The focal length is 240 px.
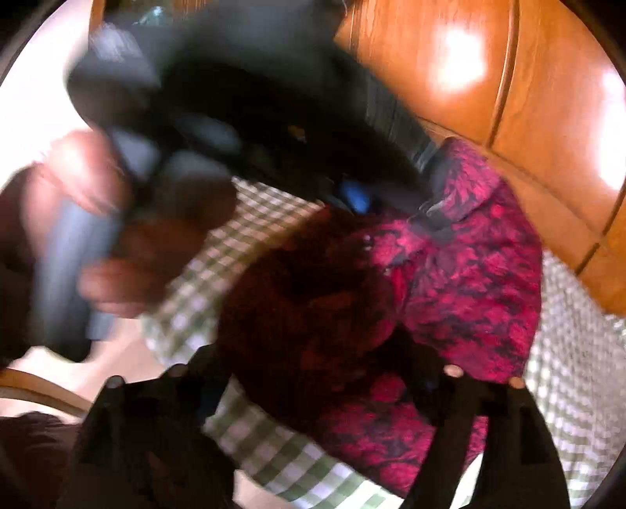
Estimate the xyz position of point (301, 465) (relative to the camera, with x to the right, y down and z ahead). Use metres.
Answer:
(-0.007, 0.159, 0.138)

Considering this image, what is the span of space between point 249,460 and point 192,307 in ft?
0.536

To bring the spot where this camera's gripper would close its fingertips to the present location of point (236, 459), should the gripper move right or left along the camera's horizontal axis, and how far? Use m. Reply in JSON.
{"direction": "left", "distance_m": 0.061}

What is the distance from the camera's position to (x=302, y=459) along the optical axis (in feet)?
0.465

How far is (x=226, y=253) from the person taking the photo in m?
0.291

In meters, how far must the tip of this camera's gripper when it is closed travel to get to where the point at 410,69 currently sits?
0.630

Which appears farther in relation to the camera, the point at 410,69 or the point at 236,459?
the point at 410,69

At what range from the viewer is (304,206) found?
1.238ft

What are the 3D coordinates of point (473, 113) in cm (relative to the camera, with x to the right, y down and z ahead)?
(37.7, -34.4, 38.4)

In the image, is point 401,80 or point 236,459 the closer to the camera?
point 236,459

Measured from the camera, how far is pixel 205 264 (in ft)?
0.905

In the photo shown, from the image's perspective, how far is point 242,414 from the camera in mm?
167

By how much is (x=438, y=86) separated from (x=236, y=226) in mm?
553

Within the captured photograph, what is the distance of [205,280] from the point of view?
10.14 inches

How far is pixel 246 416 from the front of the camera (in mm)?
166

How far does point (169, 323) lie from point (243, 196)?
254 mm

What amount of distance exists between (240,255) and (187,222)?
0.719ft

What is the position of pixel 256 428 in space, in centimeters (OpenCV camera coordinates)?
(-4.5, 13.6, 15.9)

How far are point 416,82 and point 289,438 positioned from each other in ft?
2.286

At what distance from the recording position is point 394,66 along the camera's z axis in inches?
16.87

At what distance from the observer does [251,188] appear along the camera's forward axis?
411mm

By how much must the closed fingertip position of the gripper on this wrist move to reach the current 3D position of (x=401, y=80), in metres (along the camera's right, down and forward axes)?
(0.225, -0.492, 0.316)

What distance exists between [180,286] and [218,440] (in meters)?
0.174
